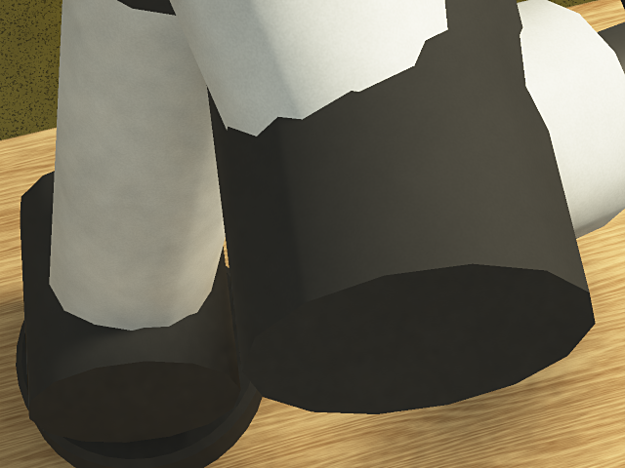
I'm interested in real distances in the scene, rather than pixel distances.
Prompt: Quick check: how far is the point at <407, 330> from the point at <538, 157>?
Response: Approx. 0.063 metres.

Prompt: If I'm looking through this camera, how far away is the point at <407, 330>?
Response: Approx. 0.412 metres.

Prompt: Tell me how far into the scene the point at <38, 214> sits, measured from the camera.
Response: Approx. 0.725 metres.

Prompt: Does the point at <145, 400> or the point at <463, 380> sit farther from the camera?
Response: The point at <145, 400>.

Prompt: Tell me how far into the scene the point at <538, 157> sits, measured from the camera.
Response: Approx. 0.416 metres.

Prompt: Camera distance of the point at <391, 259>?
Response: Approx. 0.380 metres.

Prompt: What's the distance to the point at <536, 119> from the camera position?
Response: Approx. 0.427 metres.

